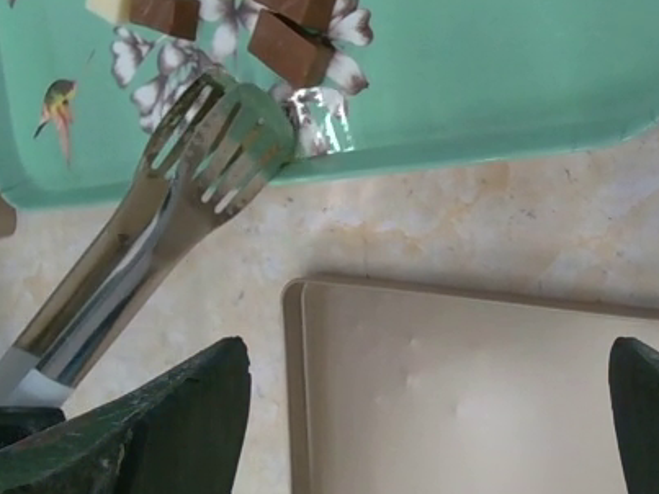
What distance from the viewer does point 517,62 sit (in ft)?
0.868

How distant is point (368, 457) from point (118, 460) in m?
0.268

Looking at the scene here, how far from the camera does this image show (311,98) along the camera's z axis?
13.06 inches

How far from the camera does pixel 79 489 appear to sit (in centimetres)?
8.3

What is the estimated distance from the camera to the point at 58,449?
0.306 ft

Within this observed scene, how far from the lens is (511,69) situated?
10.49 inches

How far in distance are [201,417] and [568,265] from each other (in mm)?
186

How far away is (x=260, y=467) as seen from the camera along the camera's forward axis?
39.8 cm

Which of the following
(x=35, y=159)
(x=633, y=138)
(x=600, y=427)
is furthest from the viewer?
(x=35, y=159)

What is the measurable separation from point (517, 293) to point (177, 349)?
0.729 ft

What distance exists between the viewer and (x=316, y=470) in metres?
0.370

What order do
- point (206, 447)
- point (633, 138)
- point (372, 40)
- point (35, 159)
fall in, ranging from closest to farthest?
1. point (206, 447)
2. point (633, 138)
3. point (372, 40)
4. point (35, 159)

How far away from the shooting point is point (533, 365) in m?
0.281

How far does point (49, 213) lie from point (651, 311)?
38.7cm

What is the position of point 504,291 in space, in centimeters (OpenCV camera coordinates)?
(7.3, 1.9, 28.6)

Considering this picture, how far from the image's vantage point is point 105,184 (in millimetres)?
442

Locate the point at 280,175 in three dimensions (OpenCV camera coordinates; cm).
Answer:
(-2.2, -3.4, 34.3)

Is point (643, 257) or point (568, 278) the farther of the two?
point (568, 278)

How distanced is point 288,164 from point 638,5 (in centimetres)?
17.4

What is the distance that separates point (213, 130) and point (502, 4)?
0.131 metres

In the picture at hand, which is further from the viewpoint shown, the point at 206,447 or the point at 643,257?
the point at 643,257

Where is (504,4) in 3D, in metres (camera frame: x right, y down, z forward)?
(0.067, -0.093, 0.264)
